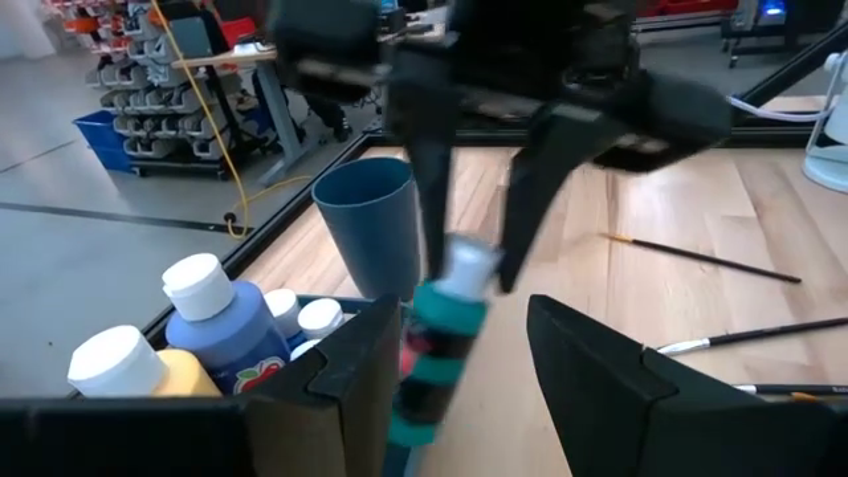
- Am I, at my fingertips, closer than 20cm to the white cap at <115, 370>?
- Yes
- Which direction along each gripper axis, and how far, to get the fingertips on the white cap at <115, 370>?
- Left: 12.8cm, down: 4.5cm and forward: 3.8cm
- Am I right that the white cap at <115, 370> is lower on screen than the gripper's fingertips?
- Yes
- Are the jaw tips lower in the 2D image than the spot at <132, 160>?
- Yes
